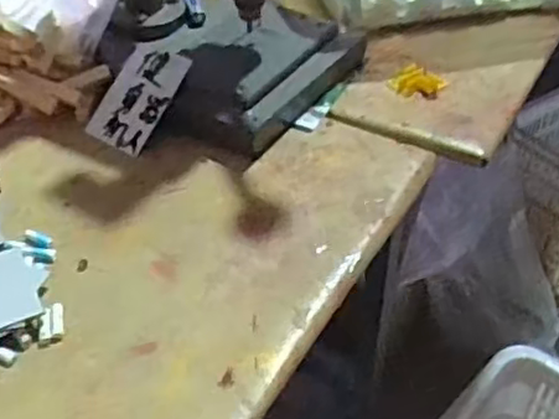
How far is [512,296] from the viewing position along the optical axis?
1.156 metres

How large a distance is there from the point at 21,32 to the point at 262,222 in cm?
24.2

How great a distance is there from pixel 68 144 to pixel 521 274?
0.800 meters

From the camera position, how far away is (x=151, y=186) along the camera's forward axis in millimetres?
532

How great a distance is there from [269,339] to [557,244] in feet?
3.103

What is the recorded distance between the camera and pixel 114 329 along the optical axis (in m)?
0.445

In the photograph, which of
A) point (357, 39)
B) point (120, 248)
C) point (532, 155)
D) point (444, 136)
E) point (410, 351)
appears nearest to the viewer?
point (120, 248)

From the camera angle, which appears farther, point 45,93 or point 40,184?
point 45,93

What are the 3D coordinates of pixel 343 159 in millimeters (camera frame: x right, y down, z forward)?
(48, -37, 552)

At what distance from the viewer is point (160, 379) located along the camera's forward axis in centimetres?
41.8

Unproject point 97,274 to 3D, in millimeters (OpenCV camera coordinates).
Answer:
(-115, 41, 475)

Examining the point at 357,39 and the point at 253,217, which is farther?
the point at 357,39

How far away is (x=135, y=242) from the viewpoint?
0.496 meters

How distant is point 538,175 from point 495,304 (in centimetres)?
24.7

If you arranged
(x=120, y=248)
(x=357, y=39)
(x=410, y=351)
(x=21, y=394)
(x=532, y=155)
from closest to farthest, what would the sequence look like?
1. (x=21, y=394)
2. (x=120, y=248)
3. (x=357, y=39)
4. (x=410, y=351)
5. (x=532, y=155)

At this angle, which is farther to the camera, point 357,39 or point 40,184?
point 357,39

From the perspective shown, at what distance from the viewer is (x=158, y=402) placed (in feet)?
1.339

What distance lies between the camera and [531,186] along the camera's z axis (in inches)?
49.26

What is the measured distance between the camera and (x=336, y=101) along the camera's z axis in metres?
0.603

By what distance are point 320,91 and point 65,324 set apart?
0.912 ft

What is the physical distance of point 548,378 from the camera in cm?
90.3

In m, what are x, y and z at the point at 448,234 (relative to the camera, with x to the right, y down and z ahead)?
(0.243, 0.037, 1.071)
